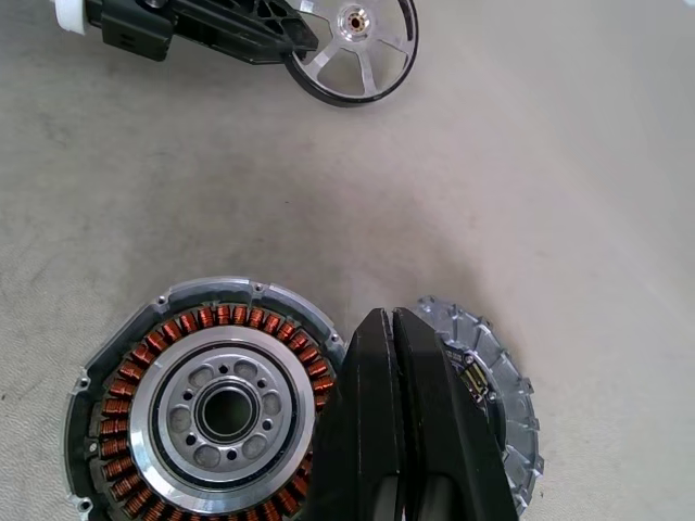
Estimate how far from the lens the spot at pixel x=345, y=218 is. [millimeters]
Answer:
218 mm.
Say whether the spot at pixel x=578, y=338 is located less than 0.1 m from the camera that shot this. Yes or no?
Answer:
No.
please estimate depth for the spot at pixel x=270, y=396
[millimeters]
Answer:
143 mm.
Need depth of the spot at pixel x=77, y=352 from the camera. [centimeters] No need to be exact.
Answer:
15 cm.
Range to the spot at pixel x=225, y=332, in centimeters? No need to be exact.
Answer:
15 cm.
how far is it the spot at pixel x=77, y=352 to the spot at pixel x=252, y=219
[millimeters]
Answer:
87 mm.
